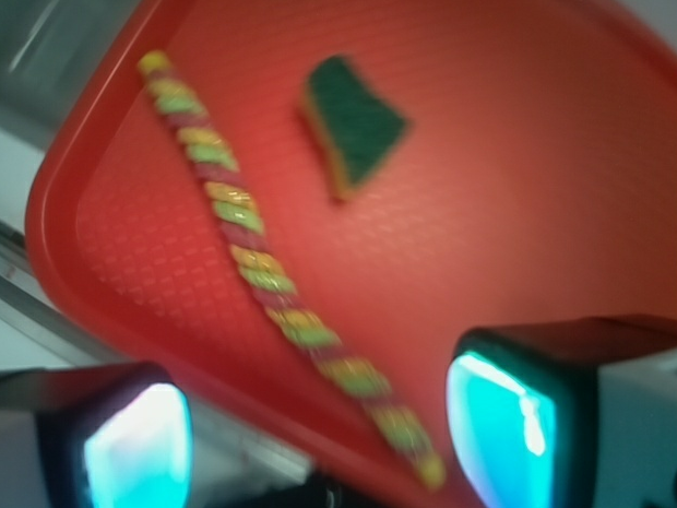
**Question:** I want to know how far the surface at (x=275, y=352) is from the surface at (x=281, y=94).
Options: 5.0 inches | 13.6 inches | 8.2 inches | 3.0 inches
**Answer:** 5.0 inches

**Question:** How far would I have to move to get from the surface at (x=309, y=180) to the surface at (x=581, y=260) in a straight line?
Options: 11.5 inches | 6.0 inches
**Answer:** 6.0 inches

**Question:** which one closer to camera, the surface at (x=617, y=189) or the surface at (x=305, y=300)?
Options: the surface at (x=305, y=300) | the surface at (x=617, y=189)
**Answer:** the surface at (x=305, y=300)

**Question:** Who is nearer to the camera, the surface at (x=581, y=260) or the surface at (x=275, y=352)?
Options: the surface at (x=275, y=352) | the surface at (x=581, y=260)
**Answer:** the surface at (x=275, y=352)

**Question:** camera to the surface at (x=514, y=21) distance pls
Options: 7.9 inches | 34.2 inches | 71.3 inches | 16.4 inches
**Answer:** 7.9 inches

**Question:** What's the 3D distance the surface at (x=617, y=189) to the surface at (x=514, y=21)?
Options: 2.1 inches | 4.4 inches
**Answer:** 4.4 inches

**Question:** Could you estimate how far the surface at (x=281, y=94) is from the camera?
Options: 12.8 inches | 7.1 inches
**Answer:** 7.1 inches

